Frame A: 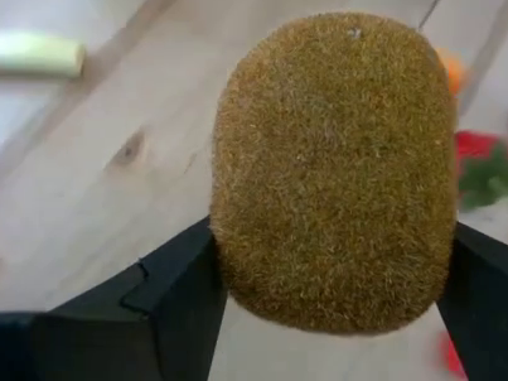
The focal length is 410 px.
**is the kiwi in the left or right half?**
right

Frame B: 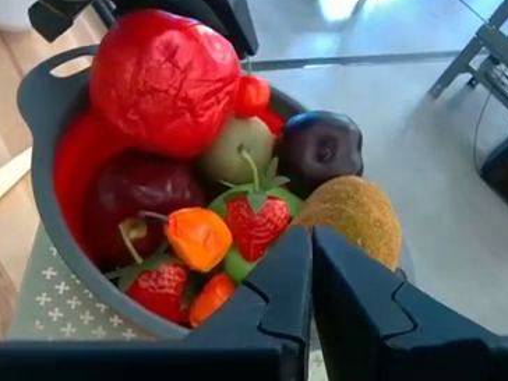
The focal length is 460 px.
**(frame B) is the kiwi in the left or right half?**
right

